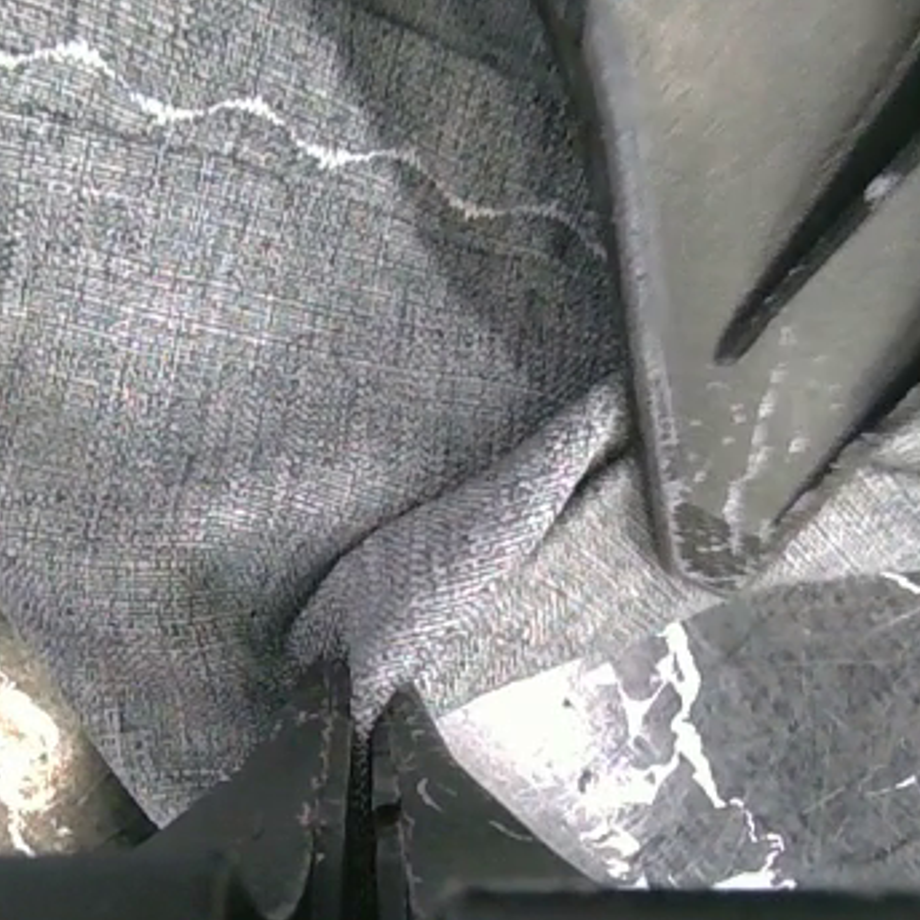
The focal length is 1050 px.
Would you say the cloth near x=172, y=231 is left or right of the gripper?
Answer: Left.
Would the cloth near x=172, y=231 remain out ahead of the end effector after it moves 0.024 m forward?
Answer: Yes.
